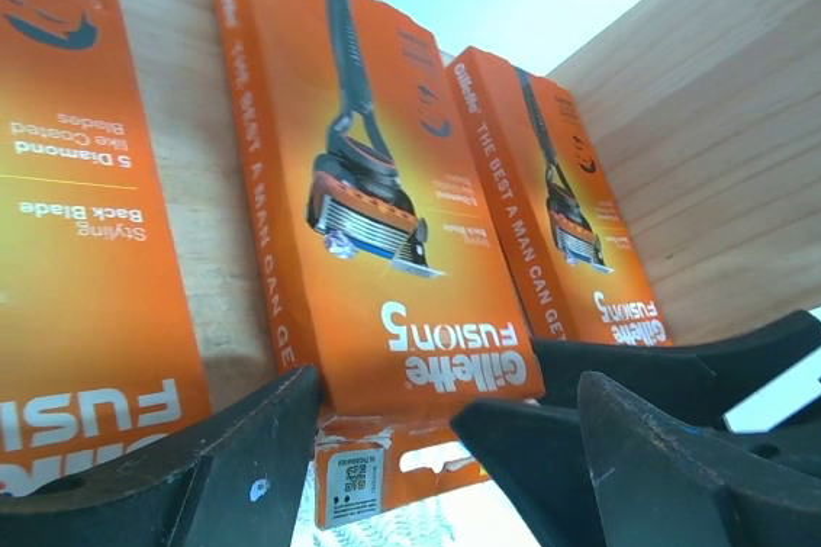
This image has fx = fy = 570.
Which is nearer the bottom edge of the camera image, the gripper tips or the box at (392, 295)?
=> the gripper tips
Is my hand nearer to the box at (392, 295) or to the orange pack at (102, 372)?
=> the box
